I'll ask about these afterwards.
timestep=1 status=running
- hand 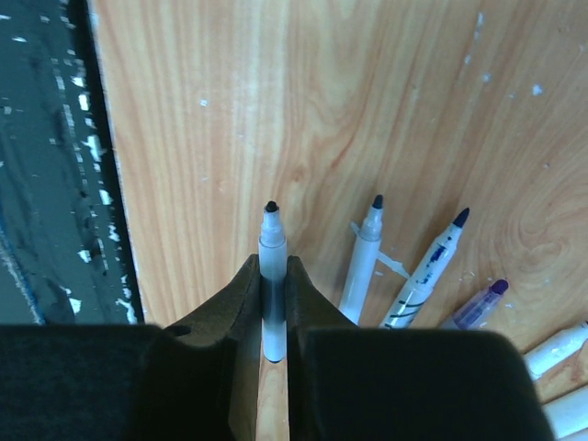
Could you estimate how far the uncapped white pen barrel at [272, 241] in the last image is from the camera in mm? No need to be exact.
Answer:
Approximately 121 mm.
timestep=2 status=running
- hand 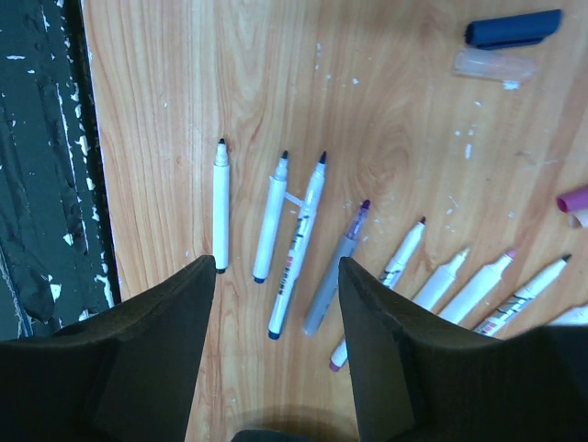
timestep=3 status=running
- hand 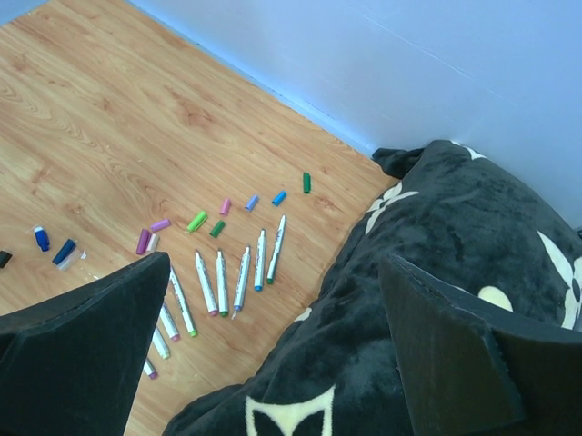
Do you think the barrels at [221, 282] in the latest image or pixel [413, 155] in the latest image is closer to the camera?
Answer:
The barrels at [221, 282] in the latest image.
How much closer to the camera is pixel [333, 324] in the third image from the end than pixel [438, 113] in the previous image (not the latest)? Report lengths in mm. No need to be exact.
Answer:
117 mm.
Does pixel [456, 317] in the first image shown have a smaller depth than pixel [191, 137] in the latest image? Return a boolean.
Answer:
True
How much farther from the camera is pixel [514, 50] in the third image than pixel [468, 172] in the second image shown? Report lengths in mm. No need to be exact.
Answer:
271 mm.
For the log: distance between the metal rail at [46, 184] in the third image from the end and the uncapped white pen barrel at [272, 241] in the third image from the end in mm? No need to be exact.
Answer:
Approximately 112 mm.
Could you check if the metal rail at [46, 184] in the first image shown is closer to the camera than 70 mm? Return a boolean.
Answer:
False
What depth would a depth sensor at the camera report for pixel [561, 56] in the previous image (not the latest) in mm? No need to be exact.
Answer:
Approximately 187 mm.
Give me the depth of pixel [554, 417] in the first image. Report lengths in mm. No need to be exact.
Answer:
Approximately 161 mm.
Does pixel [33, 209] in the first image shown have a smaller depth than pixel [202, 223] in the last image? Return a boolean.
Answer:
True
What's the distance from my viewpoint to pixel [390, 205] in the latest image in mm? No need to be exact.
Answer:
Approximately 561 mm.
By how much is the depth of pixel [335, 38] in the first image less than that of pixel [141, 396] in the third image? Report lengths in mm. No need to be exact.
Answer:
380 mm.
